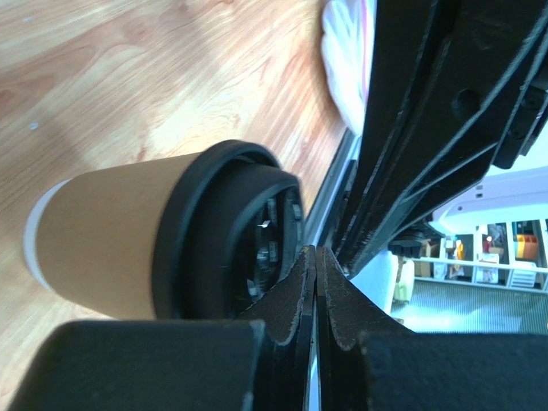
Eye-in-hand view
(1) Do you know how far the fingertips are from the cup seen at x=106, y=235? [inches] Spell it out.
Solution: Three inches.
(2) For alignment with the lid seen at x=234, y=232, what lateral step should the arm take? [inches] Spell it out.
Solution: Left: one inch.
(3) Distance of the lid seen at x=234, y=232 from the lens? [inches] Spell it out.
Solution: Five inches.
